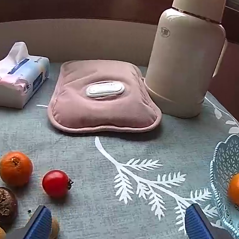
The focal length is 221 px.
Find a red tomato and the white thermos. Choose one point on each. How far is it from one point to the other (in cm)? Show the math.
Red tomato: at (56, 183), depth ≈ 21.8 cm
White thermos: at (186, 49), depth ≈ 31.5 cm
Offset across the image ≈ 26.1 cm
Depth offset = 31.5 − 21.8 = 9.7 cm
Distance = √(offset across the image² + depth offset²) = √(26.1² + 9.7²) = 27.8 cm
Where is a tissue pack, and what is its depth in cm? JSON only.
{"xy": [14, 76], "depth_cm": 31.9}
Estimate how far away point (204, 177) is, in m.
0.281
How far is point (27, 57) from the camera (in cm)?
37.8
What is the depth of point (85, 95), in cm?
33.6
